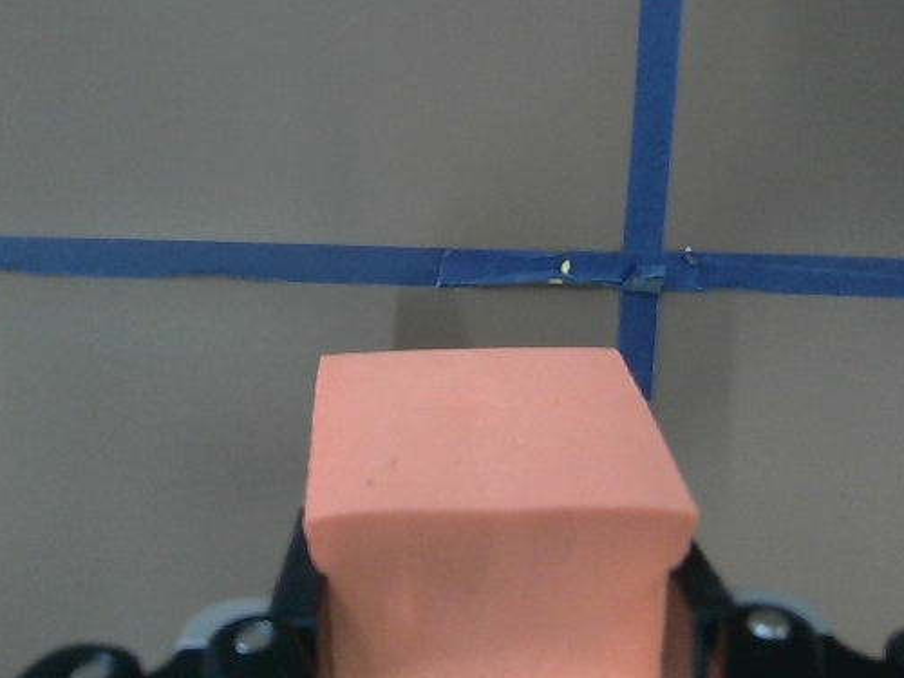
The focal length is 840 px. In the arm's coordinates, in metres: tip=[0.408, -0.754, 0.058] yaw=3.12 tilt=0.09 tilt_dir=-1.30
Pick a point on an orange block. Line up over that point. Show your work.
Orange block: at (499, 507)
Spot straight below the gripper: (484, 549)
Error right in the image ≈ 0.003 m
Error up in the image ≈ 0.013 m
Image right, in the arm's axes = (cos(yaw), sin(yaw)) = (cos(3.12), sin(3.12)) = (-1.000, 0.022)
Image up, in the arm's axes = (-sin(yaw), cos(yaw)) = (-0.022, -1.000)
Move = error right · image right + error up · image up = 0.003 · (-1.000, 0.022) + 0.013 · (-0.022, -1.000) = (-0.003, -0.013) m
Goal = tip + move = (0.408, -0.754) + (-0.003, -0.013) = (0.405, -0.767) m
Length of the move = √((-0.003)² + (-0.013)²) = 0.013 m
Lined up before the move (within 0.02 m)? 0.013 < 0.02, so yes
